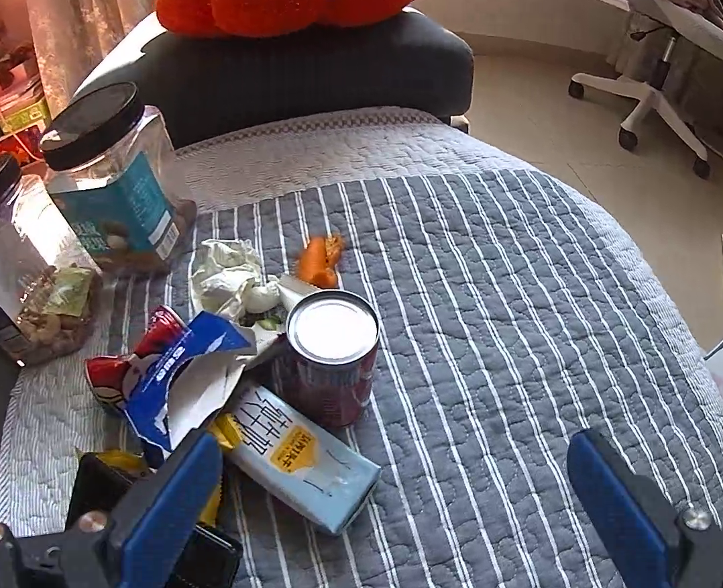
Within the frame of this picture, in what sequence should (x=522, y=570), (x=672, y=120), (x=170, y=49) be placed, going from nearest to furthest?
(x=522, y=570), (x=170, y=49), (x=672, y=120)

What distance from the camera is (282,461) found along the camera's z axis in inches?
8.66

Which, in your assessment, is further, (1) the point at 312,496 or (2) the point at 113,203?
(2) the point at 113,203

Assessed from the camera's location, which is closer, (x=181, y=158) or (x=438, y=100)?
(x=181, y=158)

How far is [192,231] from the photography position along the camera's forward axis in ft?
1.248

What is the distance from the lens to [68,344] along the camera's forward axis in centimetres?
29.2

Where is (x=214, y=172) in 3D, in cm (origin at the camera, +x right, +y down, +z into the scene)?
(-16.6, -13.7, 43.2)

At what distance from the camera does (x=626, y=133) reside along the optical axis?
1.010 meters

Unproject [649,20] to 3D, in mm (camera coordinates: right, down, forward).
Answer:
(1044, -1059, 1003)

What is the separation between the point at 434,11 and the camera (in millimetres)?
1285

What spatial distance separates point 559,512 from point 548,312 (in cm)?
17.0

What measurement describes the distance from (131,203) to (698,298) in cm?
100.8

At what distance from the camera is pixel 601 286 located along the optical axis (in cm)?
34.5

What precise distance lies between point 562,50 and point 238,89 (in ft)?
5.182

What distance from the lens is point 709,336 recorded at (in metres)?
0.628

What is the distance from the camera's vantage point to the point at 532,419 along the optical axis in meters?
0.271

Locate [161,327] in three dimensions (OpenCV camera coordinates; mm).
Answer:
(-137, 22, 259)

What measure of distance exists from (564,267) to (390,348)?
0.189 metres

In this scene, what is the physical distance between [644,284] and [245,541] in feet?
1.373

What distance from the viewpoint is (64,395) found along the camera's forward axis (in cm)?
27.6

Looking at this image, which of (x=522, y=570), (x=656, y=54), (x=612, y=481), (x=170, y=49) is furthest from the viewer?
(x=656, y=54)

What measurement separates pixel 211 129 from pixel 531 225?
1.312 feet
